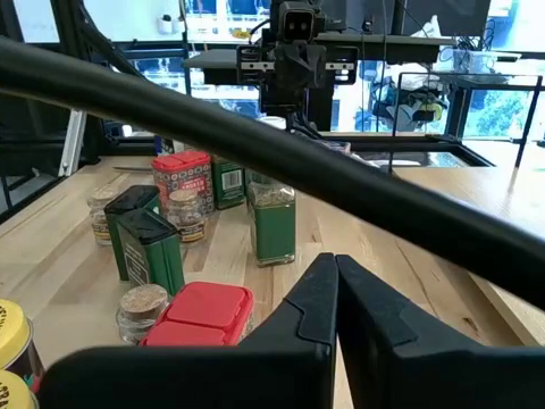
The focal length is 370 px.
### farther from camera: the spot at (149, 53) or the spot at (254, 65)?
The spot at (149, 53).

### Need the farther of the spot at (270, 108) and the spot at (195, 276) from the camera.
The spot at (270, 108).

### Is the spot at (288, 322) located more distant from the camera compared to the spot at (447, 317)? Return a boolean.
False

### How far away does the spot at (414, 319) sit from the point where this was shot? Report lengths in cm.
Approx. 6.4 centimeters.

